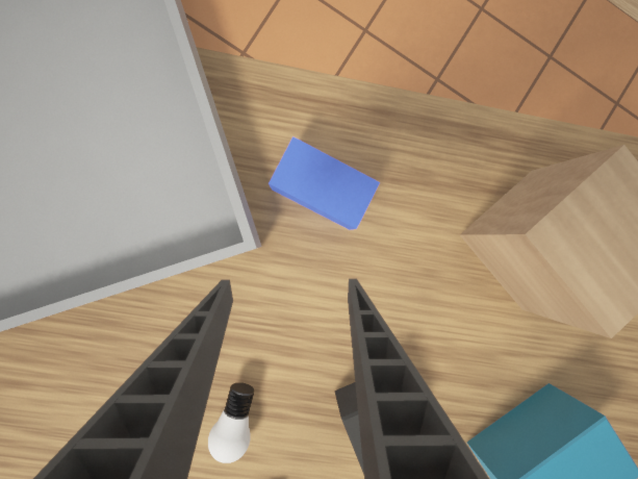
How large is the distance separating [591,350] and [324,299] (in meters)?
0.172

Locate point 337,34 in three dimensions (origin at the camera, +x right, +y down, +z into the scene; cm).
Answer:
(1.1, -12.2, 20.6)

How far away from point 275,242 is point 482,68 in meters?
0.166

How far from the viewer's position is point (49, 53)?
19.3cm

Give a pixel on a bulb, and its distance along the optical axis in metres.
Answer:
(232,425), 0.185 metres

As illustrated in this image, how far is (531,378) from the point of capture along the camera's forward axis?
21.5 centimetres

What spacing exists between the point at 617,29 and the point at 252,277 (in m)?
0.276

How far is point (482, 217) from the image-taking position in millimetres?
209

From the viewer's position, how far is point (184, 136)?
198 millimetres

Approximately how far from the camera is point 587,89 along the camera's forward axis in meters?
0.217

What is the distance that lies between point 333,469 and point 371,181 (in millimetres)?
170

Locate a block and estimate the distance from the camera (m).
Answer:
(323,184), 0.181 m

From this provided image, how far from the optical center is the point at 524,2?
0.701ft

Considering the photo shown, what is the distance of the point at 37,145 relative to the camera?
0.633 feet

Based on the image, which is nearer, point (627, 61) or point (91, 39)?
point (91, 39)

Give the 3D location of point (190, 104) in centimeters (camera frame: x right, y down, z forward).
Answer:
(-7.3, -7.7, 19.8)

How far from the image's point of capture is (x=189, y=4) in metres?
0.201

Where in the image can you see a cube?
(575, 241)
